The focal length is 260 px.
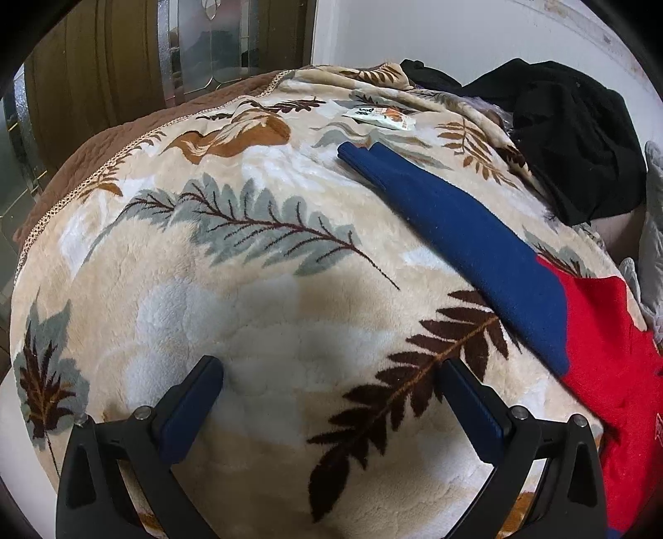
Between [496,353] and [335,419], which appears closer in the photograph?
[335,419]

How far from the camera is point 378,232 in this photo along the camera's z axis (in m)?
0.180

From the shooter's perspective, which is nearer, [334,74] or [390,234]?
[390,234]

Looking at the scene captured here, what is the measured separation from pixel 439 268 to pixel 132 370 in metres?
0.200

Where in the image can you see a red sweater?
(613, 357)

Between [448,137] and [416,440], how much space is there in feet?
1.282

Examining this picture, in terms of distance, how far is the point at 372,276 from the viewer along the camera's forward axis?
0.159 meters

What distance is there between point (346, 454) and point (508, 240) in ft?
0.668

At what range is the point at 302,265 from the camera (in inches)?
6.07

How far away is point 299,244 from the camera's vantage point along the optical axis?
0.537 ft

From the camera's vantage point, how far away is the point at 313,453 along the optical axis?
97mm

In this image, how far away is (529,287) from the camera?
15.7 centimetres

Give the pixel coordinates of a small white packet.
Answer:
(383, 117)

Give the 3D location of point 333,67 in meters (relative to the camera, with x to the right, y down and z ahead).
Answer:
(0.006, -0.443, 0.382)

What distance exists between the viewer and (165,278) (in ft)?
0.423

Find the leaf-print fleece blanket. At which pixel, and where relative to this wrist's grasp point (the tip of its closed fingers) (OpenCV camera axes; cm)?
(249,298), offset (-4.5, -2.7, 0.6)

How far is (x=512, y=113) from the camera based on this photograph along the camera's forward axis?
13.70 inches

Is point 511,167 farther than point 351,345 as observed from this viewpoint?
Yes

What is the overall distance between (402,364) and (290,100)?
44.1cm

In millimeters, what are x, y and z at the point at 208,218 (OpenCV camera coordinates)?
(-87, -47, 163)
